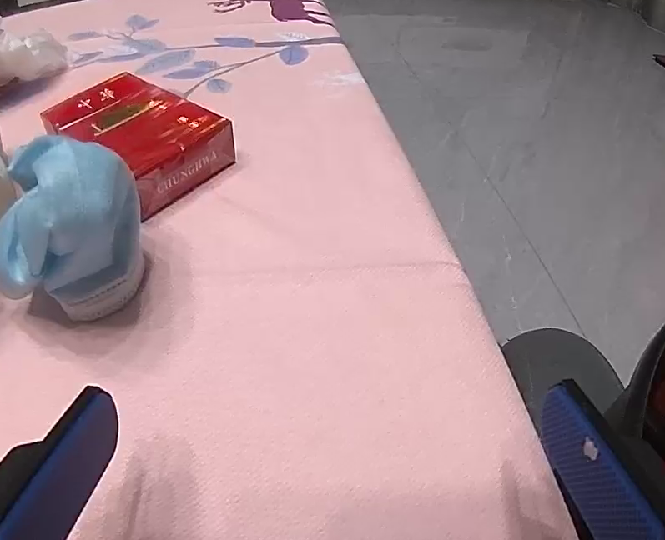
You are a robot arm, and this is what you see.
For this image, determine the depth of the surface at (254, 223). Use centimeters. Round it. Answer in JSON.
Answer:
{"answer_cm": 20}
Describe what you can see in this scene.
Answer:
A table covered with a pink cloth, printed with blue leaves, holds a red box and a bundled light blue cloth item. A crumpled whitish item sits at the far left edge, and a shiny grey floor is visible to the right. Two gripper fingers show at the bottom of the view.
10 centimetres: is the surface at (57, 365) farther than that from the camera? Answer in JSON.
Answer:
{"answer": true}
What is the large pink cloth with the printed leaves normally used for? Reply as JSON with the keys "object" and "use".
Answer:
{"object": "pink tablecloth", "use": "covering and protecting a table"}
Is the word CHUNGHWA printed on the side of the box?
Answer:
Yes, the word CHUNGHWA is printed on the side of the box.
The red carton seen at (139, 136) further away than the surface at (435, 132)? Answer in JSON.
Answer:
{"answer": false}
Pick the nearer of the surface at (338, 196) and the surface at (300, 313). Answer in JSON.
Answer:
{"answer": "surface at (300, 313)"}
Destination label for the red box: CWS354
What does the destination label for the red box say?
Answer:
The destination label for the red box says CWS354.
